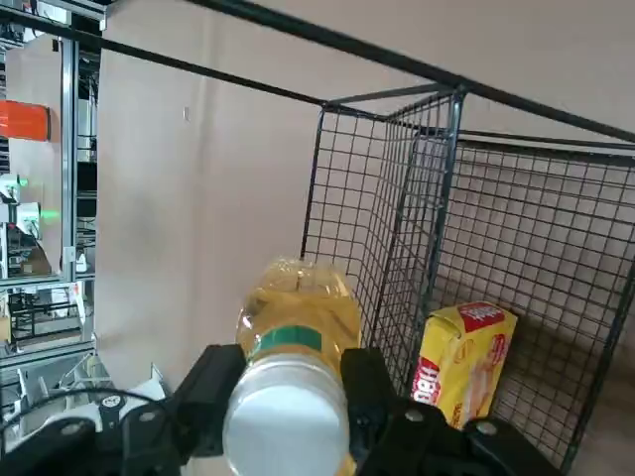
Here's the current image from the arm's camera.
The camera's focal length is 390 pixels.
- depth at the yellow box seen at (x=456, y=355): 11.1 inches
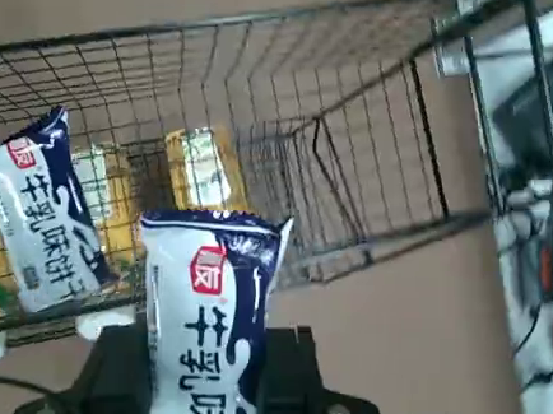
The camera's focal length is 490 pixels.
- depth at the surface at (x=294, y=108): 25.0 inches
